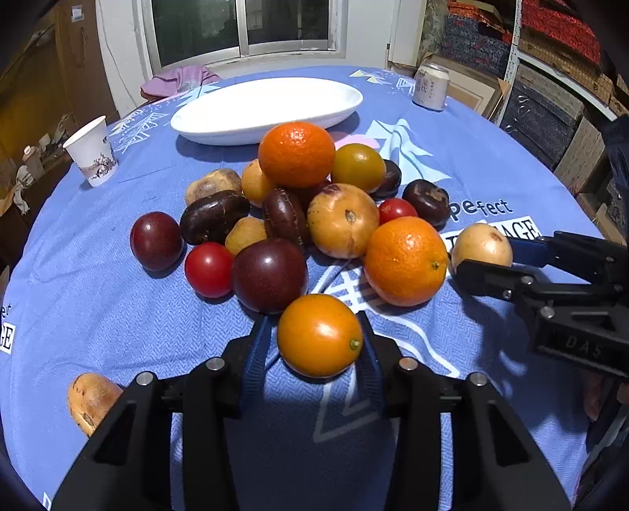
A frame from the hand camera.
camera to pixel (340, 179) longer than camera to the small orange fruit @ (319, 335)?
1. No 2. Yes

2. Yes

